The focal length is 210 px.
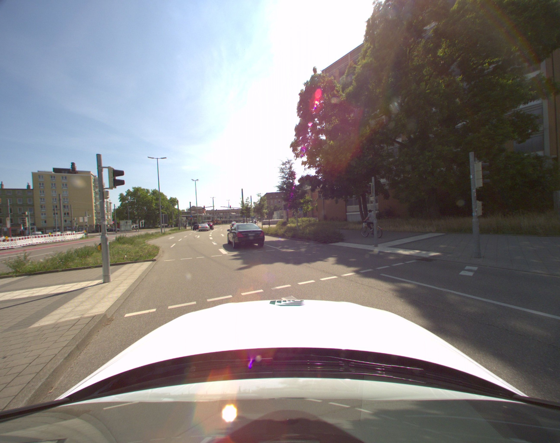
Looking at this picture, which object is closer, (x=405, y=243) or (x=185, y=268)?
(x=185, y=268)

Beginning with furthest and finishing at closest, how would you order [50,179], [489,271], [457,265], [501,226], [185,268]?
1. [50,179]
2. [501,226]
3. [185,268]
4. [457,265]
5. [489,271]

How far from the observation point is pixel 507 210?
681 inches

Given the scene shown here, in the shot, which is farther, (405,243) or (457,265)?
(405,243)

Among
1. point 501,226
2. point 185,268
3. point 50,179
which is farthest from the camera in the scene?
point 50,179

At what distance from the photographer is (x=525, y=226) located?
1062cm

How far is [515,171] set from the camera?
12.9 m

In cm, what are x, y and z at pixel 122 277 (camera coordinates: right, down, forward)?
(-484, 168, 628)

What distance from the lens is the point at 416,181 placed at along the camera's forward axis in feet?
48.3

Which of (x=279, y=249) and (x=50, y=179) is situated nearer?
(x=279, y=249)

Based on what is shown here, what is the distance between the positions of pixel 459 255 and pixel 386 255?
2319 millimetres

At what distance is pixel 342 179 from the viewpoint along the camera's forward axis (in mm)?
19361

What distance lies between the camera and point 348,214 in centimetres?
3626

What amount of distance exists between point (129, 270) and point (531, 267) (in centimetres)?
1199

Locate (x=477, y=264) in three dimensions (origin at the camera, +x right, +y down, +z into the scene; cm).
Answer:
(575, 130, 622)

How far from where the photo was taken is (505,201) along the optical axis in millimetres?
16823

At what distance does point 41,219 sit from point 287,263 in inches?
4380

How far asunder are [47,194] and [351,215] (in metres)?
107

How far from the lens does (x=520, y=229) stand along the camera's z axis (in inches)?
413

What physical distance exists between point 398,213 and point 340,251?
24.6 metres

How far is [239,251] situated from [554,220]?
15351 millimetres

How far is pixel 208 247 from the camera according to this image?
13.5m

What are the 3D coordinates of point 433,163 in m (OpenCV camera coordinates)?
(9.83, -3.67, 13.74)
